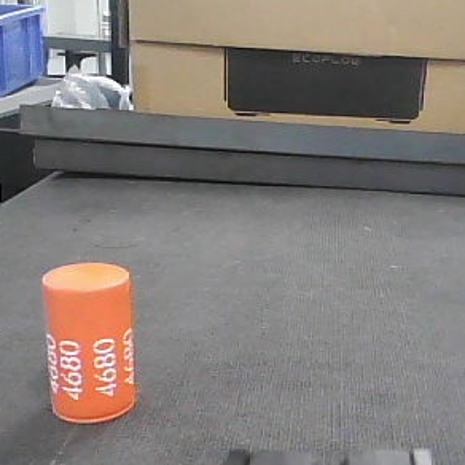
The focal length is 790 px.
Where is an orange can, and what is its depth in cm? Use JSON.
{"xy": [86, 296], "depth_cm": 40.3}
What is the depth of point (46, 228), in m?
0.768
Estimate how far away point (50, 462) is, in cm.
39.4
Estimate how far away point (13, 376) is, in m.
0.479
